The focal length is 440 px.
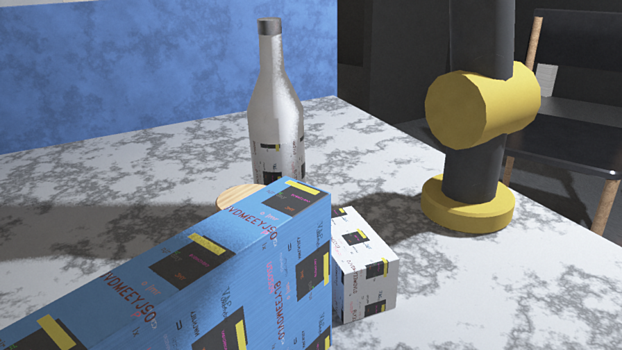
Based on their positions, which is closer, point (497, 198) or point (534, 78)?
point (534, 78)

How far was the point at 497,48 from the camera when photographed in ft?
1.837

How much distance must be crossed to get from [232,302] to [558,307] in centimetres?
39.7

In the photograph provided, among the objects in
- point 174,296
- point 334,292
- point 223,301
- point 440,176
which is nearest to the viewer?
point 174,296

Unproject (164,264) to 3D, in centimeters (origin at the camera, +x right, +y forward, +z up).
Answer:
(-10.1, 30.3, -6.2)

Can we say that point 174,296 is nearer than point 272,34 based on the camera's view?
Yes

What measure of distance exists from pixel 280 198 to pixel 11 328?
0.204 m

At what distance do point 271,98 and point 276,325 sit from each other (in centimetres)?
29.0

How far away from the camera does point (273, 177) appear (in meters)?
0.600

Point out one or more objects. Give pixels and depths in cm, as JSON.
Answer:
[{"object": "bottle", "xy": [275, 113], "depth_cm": 56.1}, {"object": "box", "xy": [360, 268], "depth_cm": 47.1}]

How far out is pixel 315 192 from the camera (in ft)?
1.272

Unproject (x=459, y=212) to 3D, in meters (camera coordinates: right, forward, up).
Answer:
(0.214, 0.635, -0.054)

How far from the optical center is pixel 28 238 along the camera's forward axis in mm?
665

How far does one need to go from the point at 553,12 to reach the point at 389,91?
1.292m

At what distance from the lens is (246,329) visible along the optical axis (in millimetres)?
346

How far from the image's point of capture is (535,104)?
0.602 meters

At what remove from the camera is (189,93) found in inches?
42.28

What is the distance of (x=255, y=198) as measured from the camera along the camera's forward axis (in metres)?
0.380
